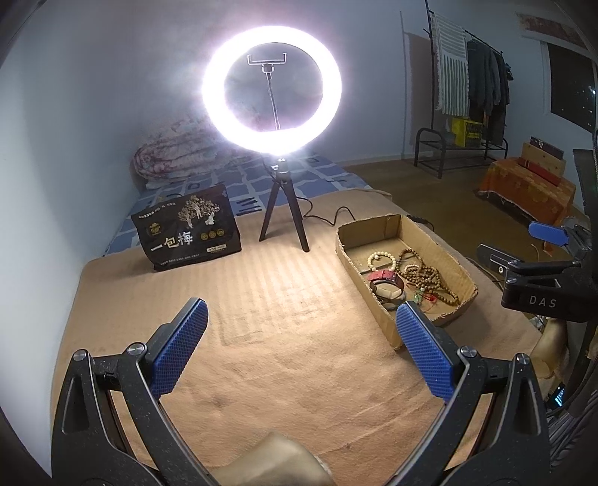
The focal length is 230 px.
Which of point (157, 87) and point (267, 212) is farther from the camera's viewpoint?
point (157, 87)

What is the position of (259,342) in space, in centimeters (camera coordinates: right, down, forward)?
(-6.1, 16.5, 32.7)

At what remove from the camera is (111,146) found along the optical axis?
71.1 centimetres

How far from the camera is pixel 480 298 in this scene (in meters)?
0.329

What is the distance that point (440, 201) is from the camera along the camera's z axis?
51.60 inches

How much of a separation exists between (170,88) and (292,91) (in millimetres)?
1290

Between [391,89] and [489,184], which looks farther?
[391,89]

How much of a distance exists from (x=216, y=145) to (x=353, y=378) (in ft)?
3.725

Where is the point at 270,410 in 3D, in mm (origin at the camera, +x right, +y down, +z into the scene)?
(-38, 227, 234)

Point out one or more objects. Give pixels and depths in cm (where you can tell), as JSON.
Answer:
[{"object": "black printed bag", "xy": [189, 232], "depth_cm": 47.9}, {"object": "cream bead bracelet", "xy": [380, 260]}, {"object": "small black tripod", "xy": [296, 212], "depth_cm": 49.5}, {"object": "shallow cardboard box", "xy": [374, 239], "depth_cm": 49.4}, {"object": "red-strapped watch", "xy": [385, 279], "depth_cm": 33.8}, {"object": "long brown bead string", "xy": [426, 277]}]

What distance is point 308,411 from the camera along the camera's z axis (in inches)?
9.14

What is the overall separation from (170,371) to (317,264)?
407 millimetres

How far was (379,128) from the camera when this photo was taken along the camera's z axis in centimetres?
184.4

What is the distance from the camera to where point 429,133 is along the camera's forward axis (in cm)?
180.2

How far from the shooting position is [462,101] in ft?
4.671

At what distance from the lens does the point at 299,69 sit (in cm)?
34.2

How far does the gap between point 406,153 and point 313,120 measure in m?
2.052

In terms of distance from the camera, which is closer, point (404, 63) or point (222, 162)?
point (222, 162)
